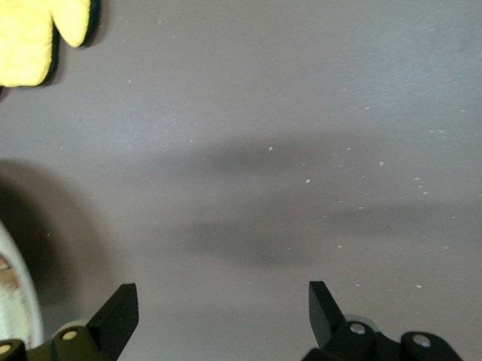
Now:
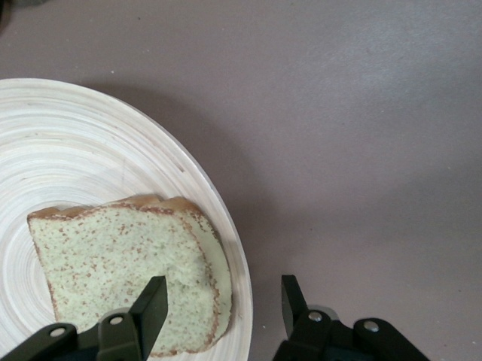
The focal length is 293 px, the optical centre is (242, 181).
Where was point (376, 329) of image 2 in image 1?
on the gripper
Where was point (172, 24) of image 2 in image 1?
[97, 129]
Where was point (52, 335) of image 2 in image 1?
on the gripper
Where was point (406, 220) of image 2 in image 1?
[214, 303]
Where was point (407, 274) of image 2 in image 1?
[209, 334]
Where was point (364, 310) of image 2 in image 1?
[182, 344]
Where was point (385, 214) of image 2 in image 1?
[202, 295]
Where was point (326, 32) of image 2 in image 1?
[186, 170]
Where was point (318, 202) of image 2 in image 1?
[165, 272]
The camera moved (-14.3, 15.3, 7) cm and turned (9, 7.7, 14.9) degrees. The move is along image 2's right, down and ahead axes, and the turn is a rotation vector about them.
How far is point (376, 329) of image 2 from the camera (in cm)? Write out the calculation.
Match in image 1: it moves with the camera, so can't triangulate
Estimated depth ≈ 10.0 cm
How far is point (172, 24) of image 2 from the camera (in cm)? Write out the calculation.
Match in image 1: (97, 129)
Lens distortion: small
Without the rotation = (97, 129) rotated by (-9, -7.7, -14.9) degrees = (42, 220)
Disparity in y = 220 - 24 = 196 px
Pixels from centre = 220 - 181 = 39 px
Depth = (focal length × move down - pixels from centre × move ahead) / disparity = (293 × 15.3 - 39 × 7) / 196 = (4482.9 - 273) / 196 = 4209.9 / 196 = 21.5 cm
